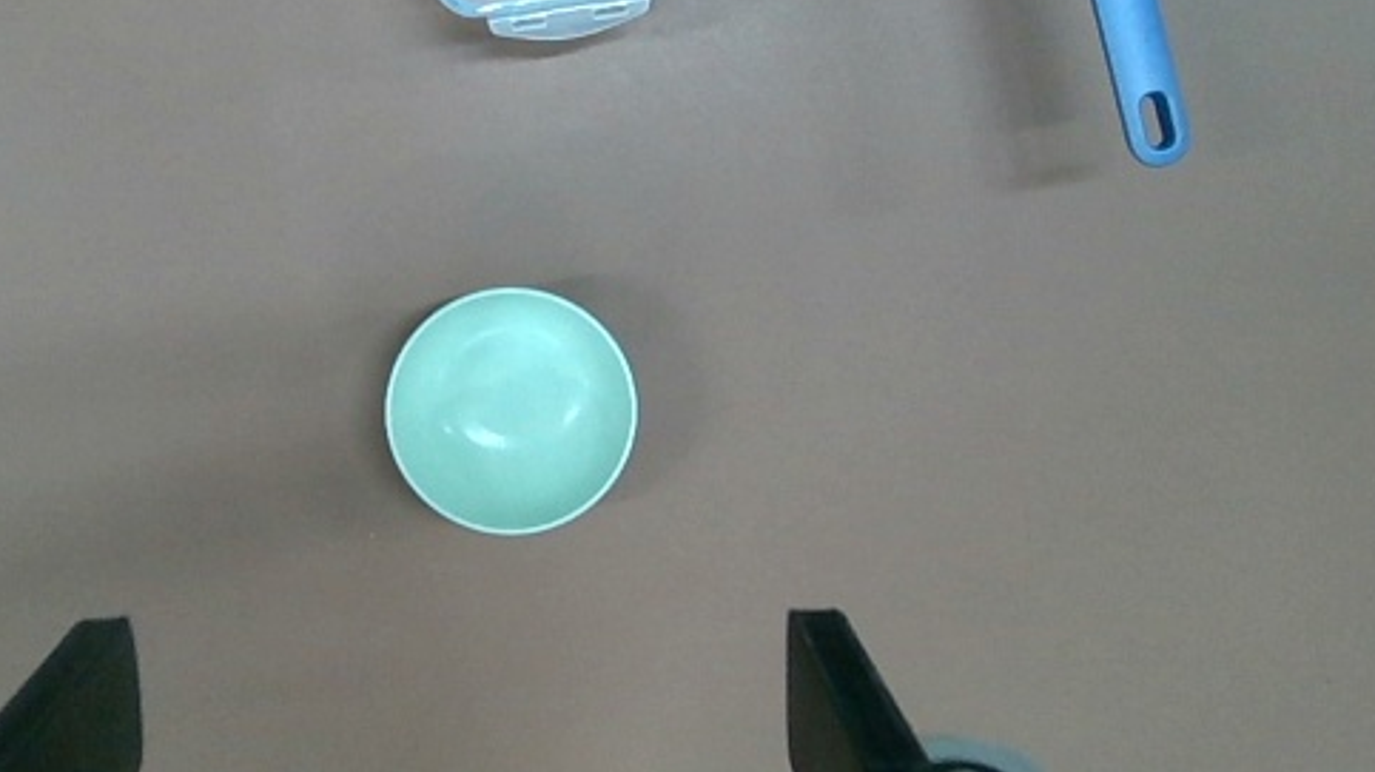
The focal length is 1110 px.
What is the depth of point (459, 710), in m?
0.650
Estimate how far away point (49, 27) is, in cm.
61.4
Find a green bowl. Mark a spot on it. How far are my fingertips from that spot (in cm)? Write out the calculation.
Where the fingertips would meet: pixel (464, 633), depth ≈ 16.4 cm
Green bowl: pixel (513, 397), depth ≈ 62.9 cm
Forward = object depth - fingertip depth = 62.9 - 16.4 = 46.5 cm
Right of the fingertips ≈ -0.2 cm
Down from the fingertips ≈ 3.4 cm
Straight-line distance = sqrt(forward^2 + right^2 + down^2) = sqrt(46.5^2 + (-0.2)^2 + 3.4^2) = 46.6 cm
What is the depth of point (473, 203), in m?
0.628
